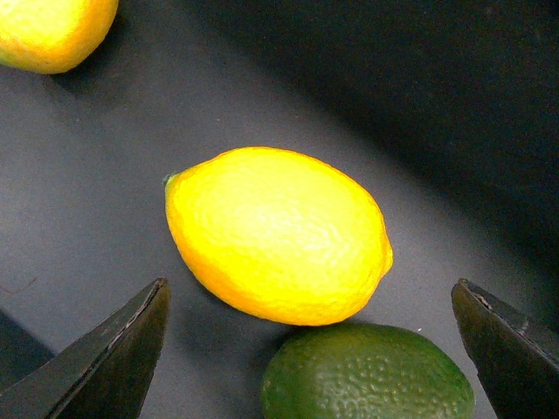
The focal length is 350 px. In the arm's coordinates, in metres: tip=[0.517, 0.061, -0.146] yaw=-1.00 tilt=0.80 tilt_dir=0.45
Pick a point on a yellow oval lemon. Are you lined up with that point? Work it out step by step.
Yellow oval lemon: at (277, 234)
Where the gripper would land if it went straight down: (295, 294)
Gap right in the image ≈ -0.006 m
Gap up in the image ≈ 0.020 m
Image right, in the arm's axes = (cos(yaw), sin(yaw)) = (cos(-1.00), sin(-1.00)) = (0.540, -0.841)
Image up, in the arm's axes = (-sin(yaw), cos(yaw)) = (0.841, 0.540)
Move = gap right × image right + gap up × image up = -0.006 × (0.540, -0.841) + 0.020 × (0.841, 0.540) = (0.014, 0.016) m
Target = tip + move = (0.517, 0.061) + (0.014, 0.016) = (0.531, 0.077) m
Distance to move = √(0.014² + 0.016²) = 0.021 m
Lined up (within 0.02 m)? 0.021 ≥ 0.02, so no
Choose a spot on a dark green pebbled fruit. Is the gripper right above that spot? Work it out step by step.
Dark green pebbled fruit: at (367, 377)
Where the gripper would land if it went straight down: (295, 294)
Gap right in the image ≈ 0.028 m
Gap up in the image ≈ -0.027 m
Image right, in the arm's axes = (cos(yaw), sin(yaw)) = (cos(-1.00), sin(-1.00)) = (0.540, -0.841)
Image up, in the arm's axes = (-sin(yaw), cos(yaw)) = (0.841, 0.540)
Move = gap right × image right + gap up × image up = 0.028 × (0.540, -0.841) + (-0.027) × (0.841, 0.540) = (-0.008, -0.038) m
Target = tip + move = (0.517, 0.061) + (-0.008, -0.038) = (0.509, 0.023) m
Distance to move = √((-0.008)² + (-0.038)²) = 0.039 m
Lined up (within 0.02 m)? 0.039 ≥ 0.02, so no
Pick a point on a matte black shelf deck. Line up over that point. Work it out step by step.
Matte black shelf deck: at (88, 174)
Where the gripper would land if it went straight down: (295, 294)
Gap right in the image ≈ -0.095 m
Gap up in the image ≈ 0.059 m
Image right, in the arm's axes = (cos(yaw), sin(yaw)) = (cos(-1.00), sin(-1.00)) = (0.540, -0.841)
Image up, in the arm's axes = (-sin(yaw), cos(yaw)) = (0.841, 0.540)
Move = gap right × image right + gap up × image up = -0.095 × (0.540, -0.841) + 0.059 × (0.841, 0.540) = (-0.002, 0.112) m
Target = tip + move = (0.517, 0.061) + (-0.002, 0.112) = (0.515, 0.173) m
Distance to move = √((-0.002)² + 0.112²) = 0.112 m
Lined up already (within 0.02 m)? 0.112 ≥ 0.02, so no
